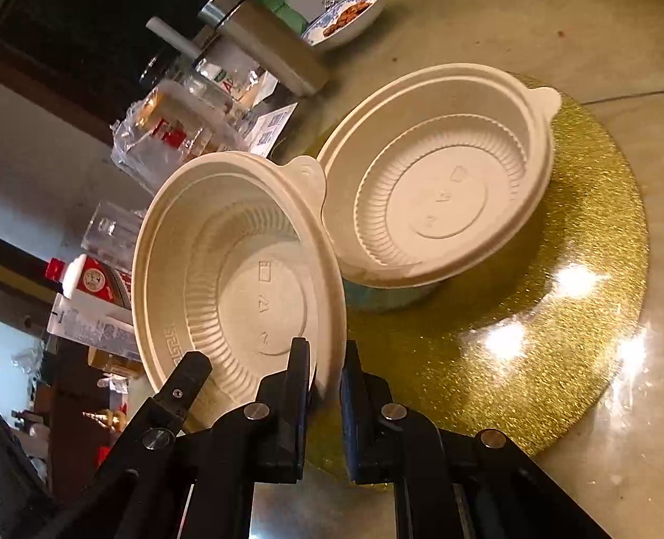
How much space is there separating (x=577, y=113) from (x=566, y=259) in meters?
0.107

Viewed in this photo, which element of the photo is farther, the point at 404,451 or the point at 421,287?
the point at 421,287

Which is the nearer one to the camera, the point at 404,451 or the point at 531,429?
the point at 404,451

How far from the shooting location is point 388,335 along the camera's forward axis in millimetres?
188

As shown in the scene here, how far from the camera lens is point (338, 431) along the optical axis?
18.3 cm

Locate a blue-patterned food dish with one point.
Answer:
(347,15)

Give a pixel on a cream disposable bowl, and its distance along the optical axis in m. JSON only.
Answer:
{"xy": [230, 287], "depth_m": 0.191}

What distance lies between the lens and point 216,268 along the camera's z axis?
0.193 metres

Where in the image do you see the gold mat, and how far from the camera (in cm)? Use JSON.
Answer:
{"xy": [563, 271], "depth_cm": 13.4}

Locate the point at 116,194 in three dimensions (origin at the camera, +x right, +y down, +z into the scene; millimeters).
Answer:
(-1077, -379, 1342)

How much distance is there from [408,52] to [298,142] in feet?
0.588

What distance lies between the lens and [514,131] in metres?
0.143

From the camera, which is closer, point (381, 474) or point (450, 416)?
point (381, 474)

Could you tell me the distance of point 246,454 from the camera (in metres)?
0.066

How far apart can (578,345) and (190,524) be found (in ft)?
0.527

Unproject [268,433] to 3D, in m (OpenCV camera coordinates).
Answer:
(-0.016, 0.043, 0.077)

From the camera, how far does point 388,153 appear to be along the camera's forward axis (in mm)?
214

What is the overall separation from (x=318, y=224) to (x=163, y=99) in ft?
1.181

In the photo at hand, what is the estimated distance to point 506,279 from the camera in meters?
0.154

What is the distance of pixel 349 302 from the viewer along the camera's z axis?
0.213 metres
